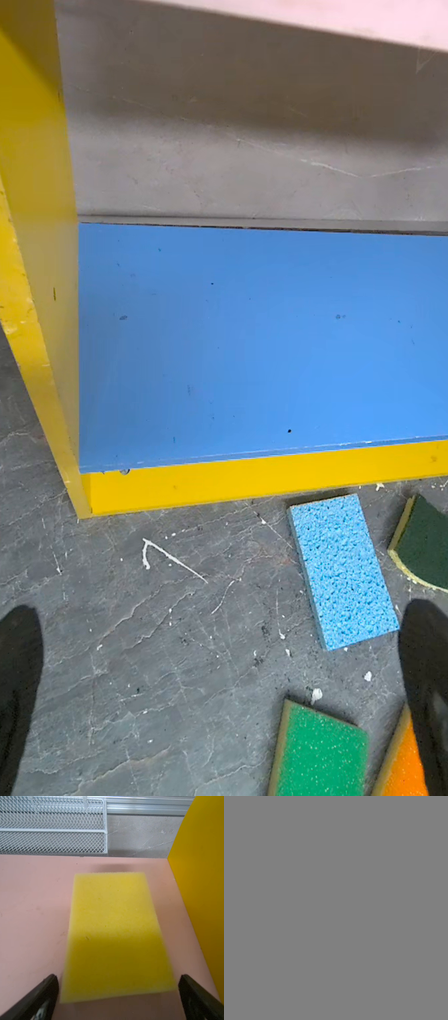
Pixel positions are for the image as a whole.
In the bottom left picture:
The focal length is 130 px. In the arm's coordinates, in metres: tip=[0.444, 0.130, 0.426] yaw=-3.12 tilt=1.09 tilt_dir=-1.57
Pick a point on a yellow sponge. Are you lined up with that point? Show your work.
Yellow sponge: pixel (112, 931)
Going straight down, the gripper lands at: (117, 979)
Gap right in the image ≈ -0.005 m
Gap up in the image ≈ 0.027 m
Image right, in the arm's axes = (cos(yaw), sin(yaw)) = (cos(-3.12), sin(-3.12)) = (-1.000, -0.022)
Image up, in the arm's axes = (-sin(yaw), cos(yaw)) = (0.022, -1.000)
Move = gap right * image right + gap up * image up = -0.005 * (-1.000, -0.022) + 0.027 * (0.022, -1.000) = (0.006, -0.027) m
Target = tip + move = (0.444, 0.130) + (0.006, -0.027) = (0.450, 0.103) m
Length of the move = sqrt(0.006^2 + (-0.027)^2) = 0.028 m
Lined up (within 0.02 m)? 0.028 >= 0.02, so no
